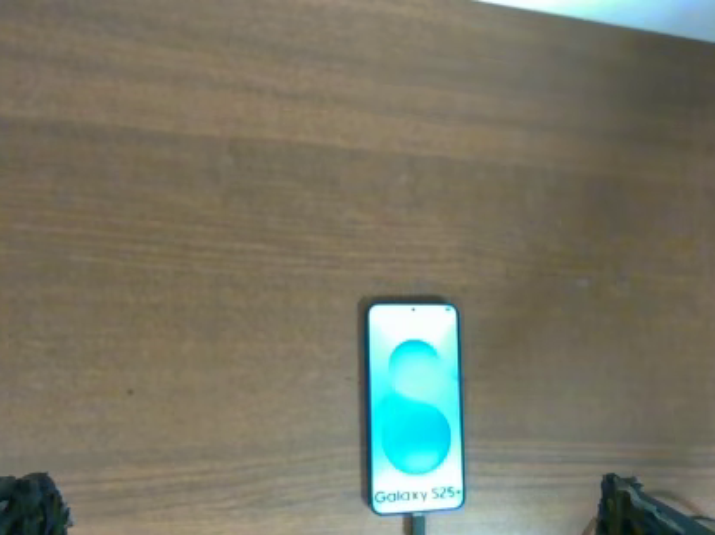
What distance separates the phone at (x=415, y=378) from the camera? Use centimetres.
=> Roughly 42.9 centimetres.
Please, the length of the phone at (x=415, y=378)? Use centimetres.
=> Roughly 15.7 centimetres.
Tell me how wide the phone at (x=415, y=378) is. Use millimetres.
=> Roughly 75 millimetres.
